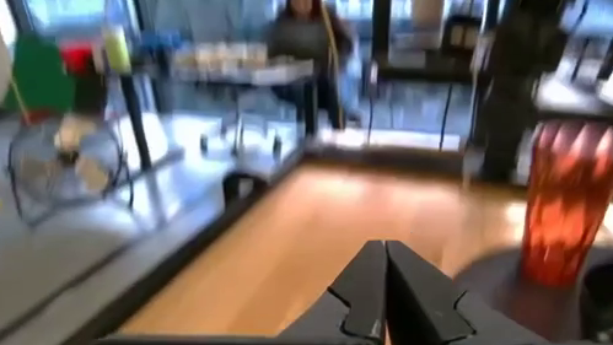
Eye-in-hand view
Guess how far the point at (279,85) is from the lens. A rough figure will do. 2.2 meters
